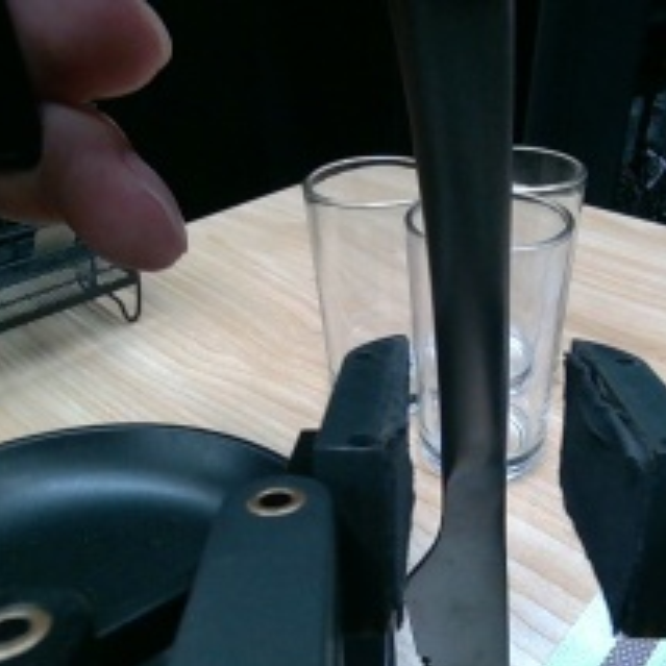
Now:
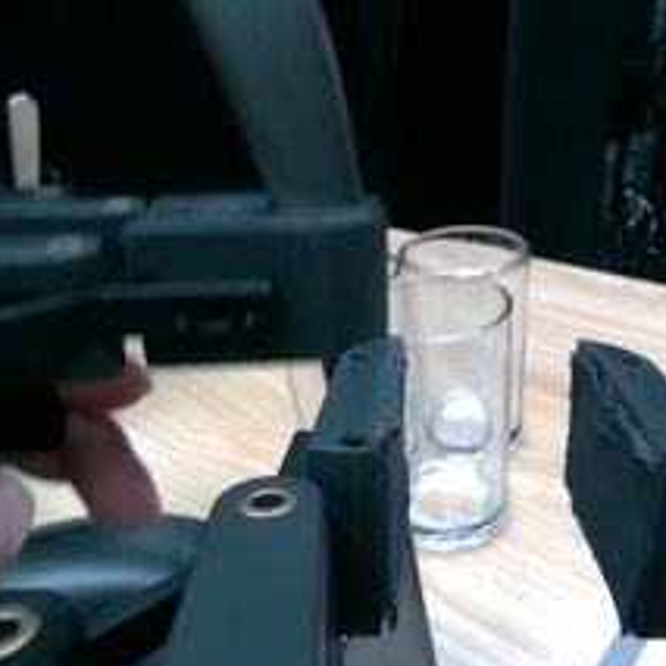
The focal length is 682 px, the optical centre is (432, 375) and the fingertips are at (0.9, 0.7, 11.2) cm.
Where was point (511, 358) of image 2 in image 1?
[563, 284]
